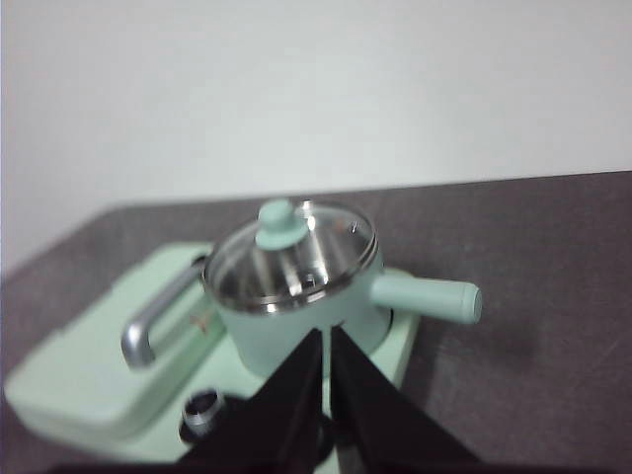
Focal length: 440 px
The lid at (x=299, y=254) sits 26.5 cm from the gripper's fingertips.
